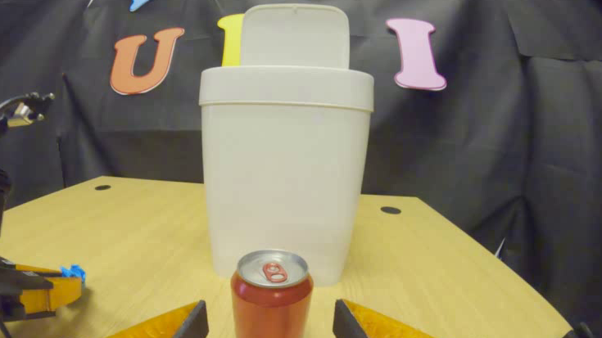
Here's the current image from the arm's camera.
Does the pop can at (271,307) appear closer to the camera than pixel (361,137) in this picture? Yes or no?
yes
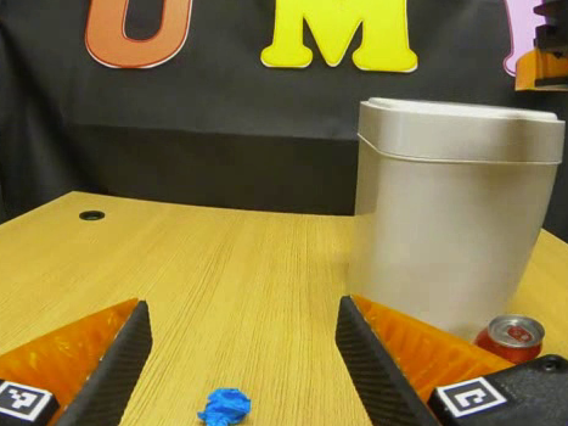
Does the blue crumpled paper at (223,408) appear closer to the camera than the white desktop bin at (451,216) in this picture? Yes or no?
yes
